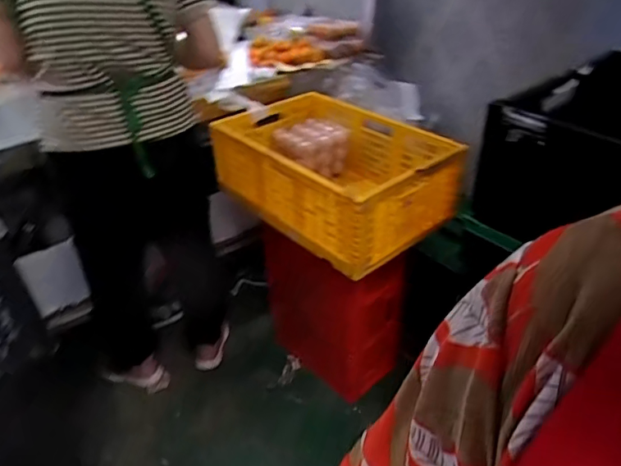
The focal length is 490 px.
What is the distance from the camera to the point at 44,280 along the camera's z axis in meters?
1.543

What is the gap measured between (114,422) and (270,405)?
487 millimetres

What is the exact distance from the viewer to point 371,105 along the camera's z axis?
5.330 feet

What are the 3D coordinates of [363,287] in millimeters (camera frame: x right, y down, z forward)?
(151, 154, 1383)

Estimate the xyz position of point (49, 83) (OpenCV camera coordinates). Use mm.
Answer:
(-557, -320, 1044)

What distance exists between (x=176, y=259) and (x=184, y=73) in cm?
67.0

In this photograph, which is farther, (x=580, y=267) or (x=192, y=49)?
(x=192, y=49)

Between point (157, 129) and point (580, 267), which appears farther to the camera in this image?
point (157, 129)

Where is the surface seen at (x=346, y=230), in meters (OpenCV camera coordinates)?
(0.080, -0.005, 1.078)

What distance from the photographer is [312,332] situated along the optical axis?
1.452 meters

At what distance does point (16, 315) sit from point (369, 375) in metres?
0.965

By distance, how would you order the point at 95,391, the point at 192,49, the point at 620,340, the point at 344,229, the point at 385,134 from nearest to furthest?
the point at 620,340 < the point at 344,229 < the point at 192,49 < the point at 385,134 < the point at 95,391

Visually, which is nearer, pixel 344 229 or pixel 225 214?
pixel 344 229

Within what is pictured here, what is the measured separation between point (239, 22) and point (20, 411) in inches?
55.99

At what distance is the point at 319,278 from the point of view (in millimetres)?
1356

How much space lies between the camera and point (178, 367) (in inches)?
72.49

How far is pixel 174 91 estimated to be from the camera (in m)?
1.150

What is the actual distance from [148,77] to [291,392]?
1064mm

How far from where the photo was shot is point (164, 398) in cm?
173.9

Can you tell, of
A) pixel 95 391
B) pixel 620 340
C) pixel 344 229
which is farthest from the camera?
pixel 95 391

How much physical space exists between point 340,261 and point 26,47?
2.690 ft

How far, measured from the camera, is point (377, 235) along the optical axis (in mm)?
1133

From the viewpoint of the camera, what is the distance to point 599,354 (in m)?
0.174
